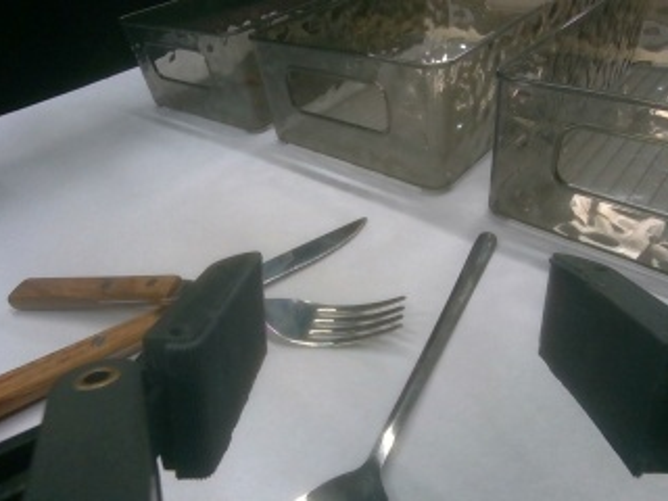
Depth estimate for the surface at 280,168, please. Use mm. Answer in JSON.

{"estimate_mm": 318}

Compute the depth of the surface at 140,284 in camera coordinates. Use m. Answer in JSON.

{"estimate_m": 0.217}

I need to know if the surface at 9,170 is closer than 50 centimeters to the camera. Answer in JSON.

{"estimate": true}

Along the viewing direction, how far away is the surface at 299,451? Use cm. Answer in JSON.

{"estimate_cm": 16.3}

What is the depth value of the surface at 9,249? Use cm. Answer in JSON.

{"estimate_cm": 28.9}

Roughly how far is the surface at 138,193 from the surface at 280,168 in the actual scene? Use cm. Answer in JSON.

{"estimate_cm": 9.9}

